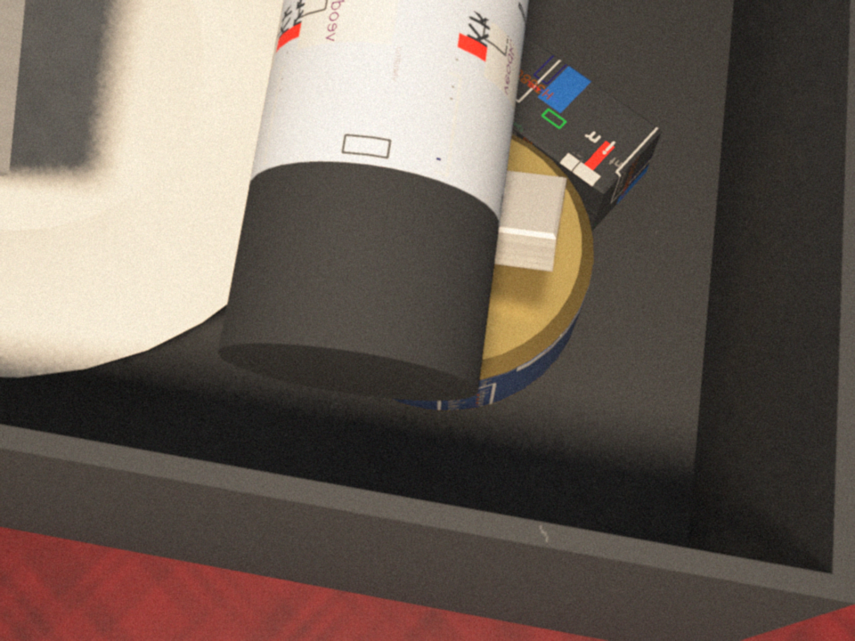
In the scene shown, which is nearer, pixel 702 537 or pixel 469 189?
pixel 469 189

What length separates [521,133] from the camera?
319mm

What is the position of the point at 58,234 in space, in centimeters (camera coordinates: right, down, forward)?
(-10.5, -2.4, 29.2)

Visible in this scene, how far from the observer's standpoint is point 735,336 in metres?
0.281

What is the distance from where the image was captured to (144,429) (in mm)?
310

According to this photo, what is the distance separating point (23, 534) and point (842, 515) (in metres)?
0.228

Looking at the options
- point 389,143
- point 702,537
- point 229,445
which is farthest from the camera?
point 229,445

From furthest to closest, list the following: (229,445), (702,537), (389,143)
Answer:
(229,445)
(702,537)
(389,143)

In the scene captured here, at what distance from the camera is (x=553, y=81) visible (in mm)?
325

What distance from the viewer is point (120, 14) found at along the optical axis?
12.11 inches

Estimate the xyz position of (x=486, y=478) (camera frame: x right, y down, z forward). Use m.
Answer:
(0.018, 0.047, 0.304)

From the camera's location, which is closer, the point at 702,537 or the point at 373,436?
the point at 702,537

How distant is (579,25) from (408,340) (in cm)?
20.0

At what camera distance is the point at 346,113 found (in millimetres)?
218

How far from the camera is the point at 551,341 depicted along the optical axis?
287 millimetres

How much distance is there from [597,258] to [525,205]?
6.4 centimetres

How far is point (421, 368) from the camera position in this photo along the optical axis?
0.703 ft

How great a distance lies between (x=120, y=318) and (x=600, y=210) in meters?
0.149

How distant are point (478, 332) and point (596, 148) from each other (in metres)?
0.113

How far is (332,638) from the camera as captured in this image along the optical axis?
29.0cm

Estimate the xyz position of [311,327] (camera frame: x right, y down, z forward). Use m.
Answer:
(-0.024, 0.001, 0.208)

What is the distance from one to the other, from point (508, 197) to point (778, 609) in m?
0.129

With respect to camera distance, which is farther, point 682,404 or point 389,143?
point 682,404
